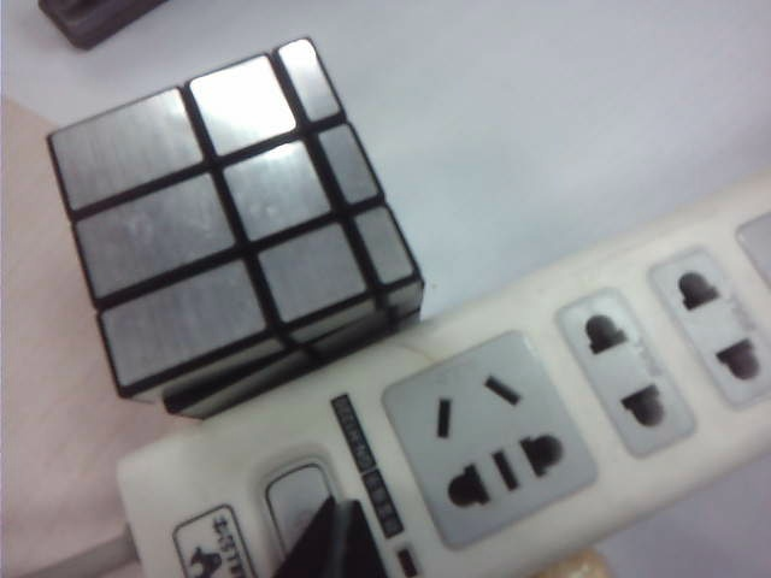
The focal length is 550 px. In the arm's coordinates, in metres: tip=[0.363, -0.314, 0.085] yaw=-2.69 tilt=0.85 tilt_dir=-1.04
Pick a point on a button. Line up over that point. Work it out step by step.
Button: at (298, 493)
Spot straight below the gripper: (354, 506)
Offset right in the image ≈ -0.011 m
Offset up in the image ≈ 0.002 m
Image right, in the arm's axes = (cos(yaw), sin(yaw)) = (cos(-2.69), sin(-2.69)) = (-0.900, -0.436)
Image up, in the arm's axes = (-sin(yaw), cos(yaw)) = (0.436, -0.900)
Move = offset right × image right + offset up × image up = -0.011 × (-0.900, -0.436) + 0.002 × (0.436, -0.900) = (0.011, 0.003) m
Target = tip + move = (0.363, -0.314) + (0.011, 0.003) = (0.374, -0.311) m
Length of the move = √(0.011² + 0.003²) = 0.011 m
Lined up before the move (within 0.02 m)? 0.011 < 0.02, so yes
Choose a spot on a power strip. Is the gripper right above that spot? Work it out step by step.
Power strip: at (531, 420)
Spot straight below the gripper: (354, 506)
Offset right in the image ≈ 0.035 m
Offset up in the image ≈ 0.017 m
Image right, in the arm's axes = (cos(yaw), sin(yaw)) = (cos(-2.69), sin(-2.69)) = (-0.900, -0.436)
Image up, in the arm's axes = (-sin(yaw), cos(yaw)) = (0.436, -0.900)
Move = offset right × image right + offset up × image up = 0.035 × (-0.900, -0.436) + 0.017 × (0.436, -0.900) = (-0.024, -0.031) m
Target = tip + move = (0.363, -0.314) + (-0.024, -0.031) = (0.339, -0.345) m
Length of the move = √((-0.024)² + (-0.031)²) = 0.039 m
Lined up (within 0.02 m)? 0.039 ≥ 0.02, so no
